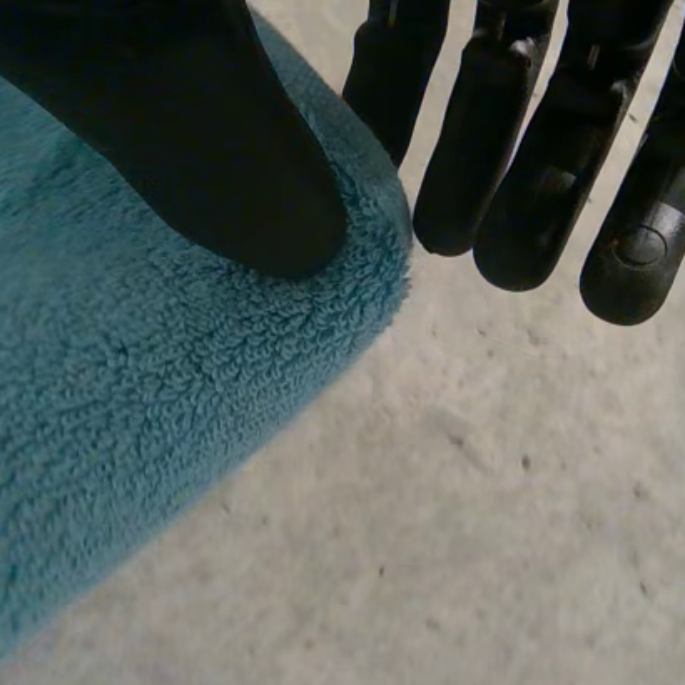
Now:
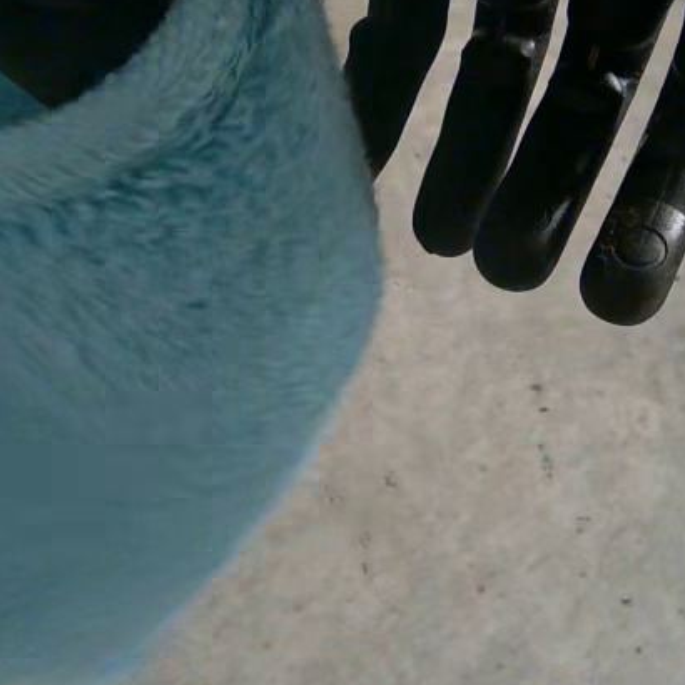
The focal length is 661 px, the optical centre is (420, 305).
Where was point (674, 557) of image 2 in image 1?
out of view
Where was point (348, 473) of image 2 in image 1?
[596, 496]
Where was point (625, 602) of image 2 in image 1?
out of view
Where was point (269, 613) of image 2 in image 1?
[565, 656]
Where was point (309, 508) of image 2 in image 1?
[571, 540]
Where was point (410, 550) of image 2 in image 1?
[682, 560]
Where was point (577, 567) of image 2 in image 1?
out of view
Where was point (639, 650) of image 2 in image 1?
out of view
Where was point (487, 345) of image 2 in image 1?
out of view
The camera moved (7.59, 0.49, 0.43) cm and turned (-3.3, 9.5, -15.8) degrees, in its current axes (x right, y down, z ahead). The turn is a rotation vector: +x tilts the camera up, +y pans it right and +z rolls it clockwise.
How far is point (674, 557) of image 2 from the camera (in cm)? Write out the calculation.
Same point in image 1: out of view, so can't triangulate
Estimated depth ~ 73.1 cm
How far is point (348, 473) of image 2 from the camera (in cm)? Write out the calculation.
Same point in image 1: (596, 496)
Lens distortion: small
Corrected for the turn = (596, 496) rotated by (3.3, -9.5, 15.8) degrees = (431, 476)
Disparity in x = 431 - 348 = 83 px
Pixels from centre = 431 - 420 = 11 px
Depth = (focal length * move right - pixels from centre * move ahead) / disparity = (661 * 7.59 - 11 * 0.43) / 83 = (5016.99 - 4.73) / 83 = 5012.26 / 83 = 60.4 cm
